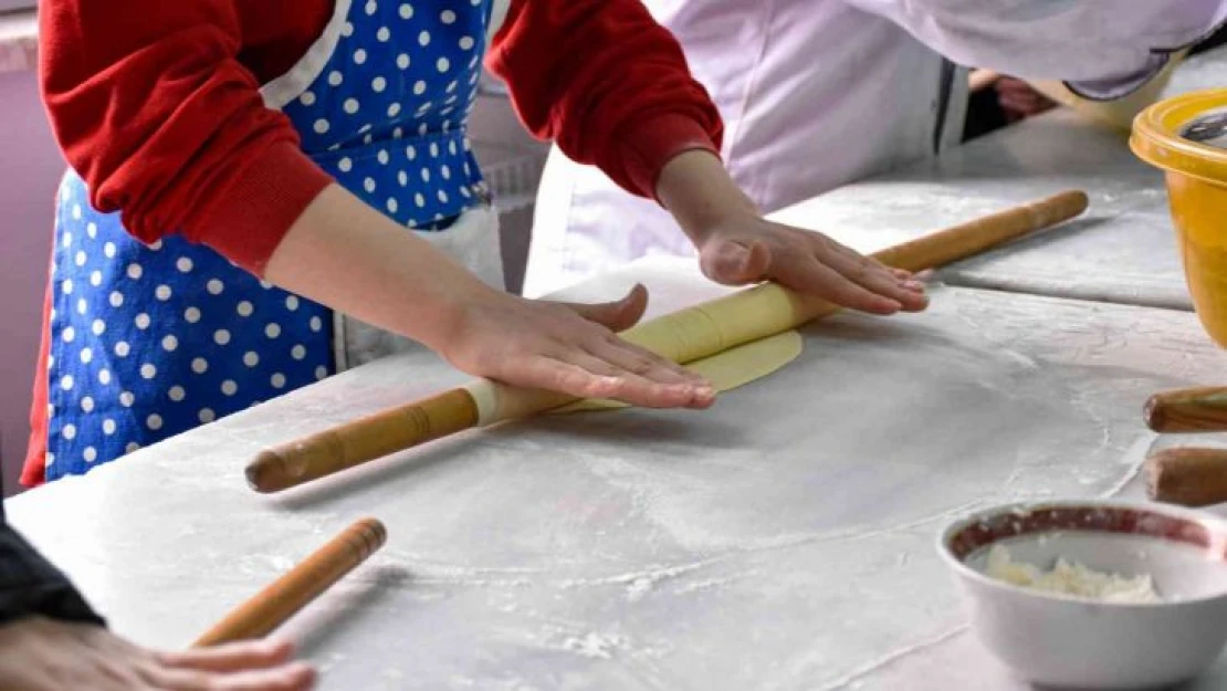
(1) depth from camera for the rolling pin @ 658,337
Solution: 1.70 meters
